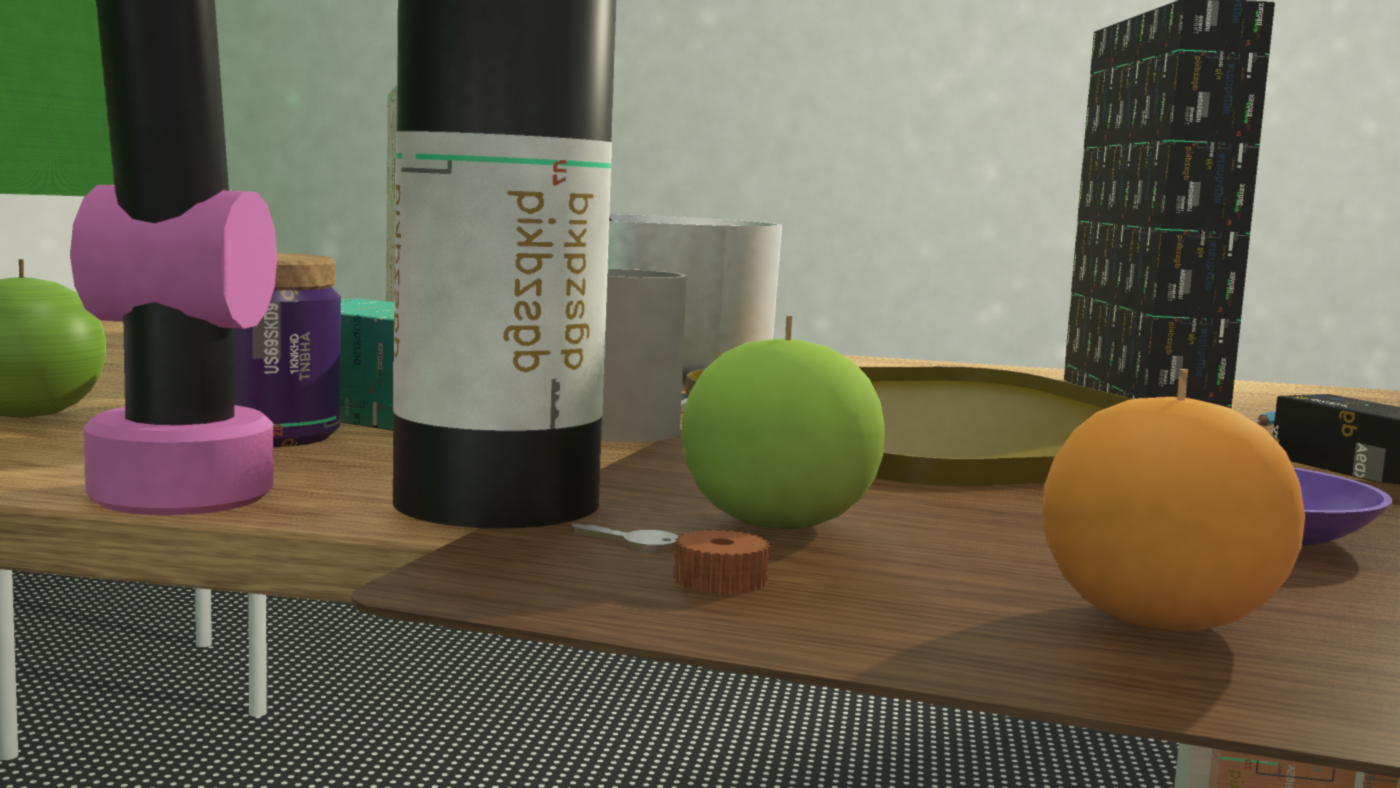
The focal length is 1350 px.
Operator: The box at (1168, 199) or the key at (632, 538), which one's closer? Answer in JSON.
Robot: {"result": "key"}
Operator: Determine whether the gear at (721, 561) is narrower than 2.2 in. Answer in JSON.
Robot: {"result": true}
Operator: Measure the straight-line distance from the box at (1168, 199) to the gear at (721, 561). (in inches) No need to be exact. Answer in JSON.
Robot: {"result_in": 21}
